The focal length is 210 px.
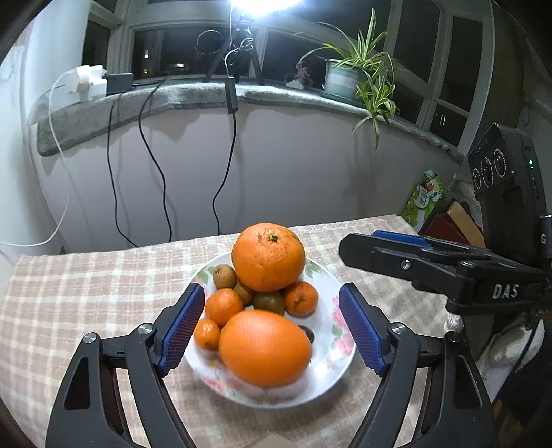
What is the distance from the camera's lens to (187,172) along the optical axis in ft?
1.302

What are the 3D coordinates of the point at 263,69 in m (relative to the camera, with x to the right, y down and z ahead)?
(-0.045, -0.826, 0.869)

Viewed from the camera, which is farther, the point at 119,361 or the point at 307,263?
the point at 307,263

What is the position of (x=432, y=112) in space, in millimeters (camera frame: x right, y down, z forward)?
(1491, -1086, 1322)

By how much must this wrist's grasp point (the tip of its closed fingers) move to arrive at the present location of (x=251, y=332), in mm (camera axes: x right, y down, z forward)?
(-15, 41, 12)

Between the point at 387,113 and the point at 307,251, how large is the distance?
0.301 meters

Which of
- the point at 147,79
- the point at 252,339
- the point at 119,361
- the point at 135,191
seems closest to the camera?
the point at 119,361

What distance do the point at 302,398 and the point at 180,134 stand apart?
423mm

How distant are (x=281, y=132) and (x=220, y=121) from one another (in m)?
0.128

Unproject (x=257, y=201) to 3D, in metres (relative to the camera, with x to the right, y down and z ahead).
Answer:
(-0.035, -0.067, 0.507)

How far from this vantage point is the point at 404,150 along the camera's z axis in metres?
0.559

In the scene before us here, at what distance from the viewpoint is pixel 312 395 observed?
13.4cm

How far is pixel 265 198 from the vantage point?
0.511 m

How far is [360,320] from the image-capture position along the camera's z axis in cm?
8.5

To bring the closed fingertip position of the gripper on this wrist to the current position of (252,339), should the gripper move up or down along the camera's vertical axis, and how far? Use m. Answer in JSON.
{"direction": "down", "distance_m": 0.045}

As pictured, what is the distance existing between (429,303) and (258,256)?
0.954 feet

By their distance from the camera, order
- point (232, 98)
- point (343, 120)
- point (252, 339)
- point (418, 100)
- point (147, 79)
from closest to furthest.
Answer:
1. point (252, 339)
2. point (232, 98)
3. point (343, 120)
4. point (147, 79)
5. point (418, 100)

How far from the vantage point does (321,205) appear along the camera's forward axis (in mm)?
594

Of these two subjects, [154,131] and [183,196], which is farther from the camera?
[183,196]

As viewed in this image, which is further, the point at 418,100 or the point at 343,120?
the point at 418,100

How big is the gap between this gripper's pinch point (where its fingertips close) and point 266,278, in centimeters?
5.2

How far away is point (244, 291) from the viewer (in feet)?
0.689

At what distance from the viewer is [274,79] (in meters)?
0.914

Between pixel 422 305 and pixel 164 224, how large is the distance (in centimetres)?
53.8

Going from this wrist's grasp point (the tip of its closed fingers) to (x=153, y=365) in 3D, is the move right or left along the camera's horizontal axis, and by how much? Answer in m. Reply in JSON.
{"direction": "left", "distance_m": 0.042}

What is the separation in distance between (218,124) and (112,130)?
8.06 inches

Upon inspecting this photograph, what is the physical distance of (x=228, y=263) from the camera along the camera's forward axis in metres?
0.234
